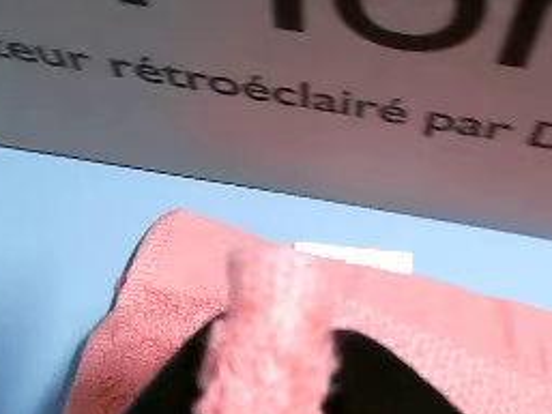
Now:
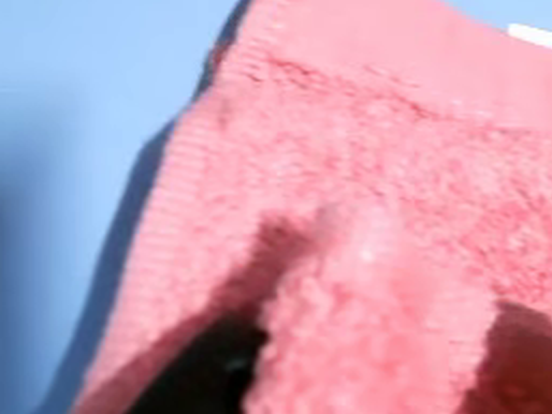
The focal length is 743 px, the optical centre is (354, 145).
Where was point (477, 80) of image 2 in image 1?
[271, 284]
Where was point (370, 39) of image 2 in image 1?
[207, 270]
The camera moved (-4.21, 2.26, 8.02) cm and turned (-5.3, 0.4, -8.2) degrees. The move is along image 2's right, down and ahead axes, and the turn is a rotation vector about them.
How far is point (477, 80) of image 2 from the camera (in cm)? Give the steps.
Same point in image 1: (271, 284)
Lens distortion: small
Without the rotation = (271, 284) rotated by (5.3, -0.4, 8.2) degrees = (253, 201)
Parallax in x = 253 − 477 = -224 px
Pixels from centre = 253 − 354 = -101 px
Depth = (focal length × move right − pixels from centre × move ahead) ÷ parallax = (743 × (-4.21) − (-101) × 8.02) ÷ (-224) = (-3128.03 − (-810.02)) ÷ (-224) = -2318.01 ÷ (-224) = 10.3 cm
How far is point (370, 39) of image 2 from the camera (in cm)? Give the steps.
Same point in image 1: (207, 270)
Lens distortion: small
Without the rotation = (207, 270) rotated by (5.3, -0.4, 8.2) degrees = (192, 178)
Parallax in x = 192 − 370 = -178 px
Pixels from centre = 192 − 354 = -162 px
Depth = (focal length × move right − pixels from centre × move ahead) ÷ parallax = (743 × (-4.21) − (-162) × 8.02) ÷ (-178) = (-3128.03 − (-1299.24)) ÷ (-178) = -1828.79 ÷ (-178) = 10.3 cm
